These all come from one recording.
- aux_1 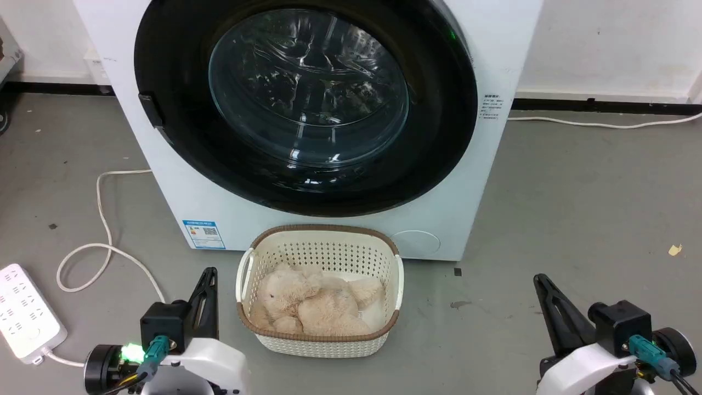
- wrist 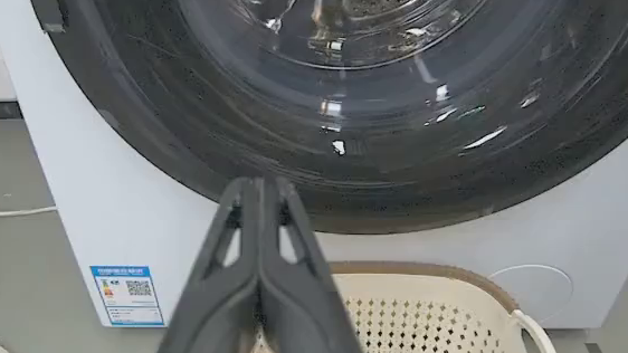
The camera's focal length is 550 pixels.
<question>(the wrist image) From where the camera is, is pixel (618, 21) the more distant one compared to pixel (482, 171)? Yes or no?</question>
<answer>no</answer>
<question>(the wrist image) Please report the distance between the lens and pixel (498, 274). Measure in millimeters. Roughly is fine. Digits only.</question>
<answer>606</answer>
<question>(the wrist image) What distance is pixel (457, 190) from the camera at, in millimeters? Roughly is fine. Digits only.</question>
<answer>471</answer>
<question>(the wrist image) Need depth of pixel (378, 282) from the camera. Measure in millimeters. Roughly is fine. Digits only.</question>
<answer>591</answer>
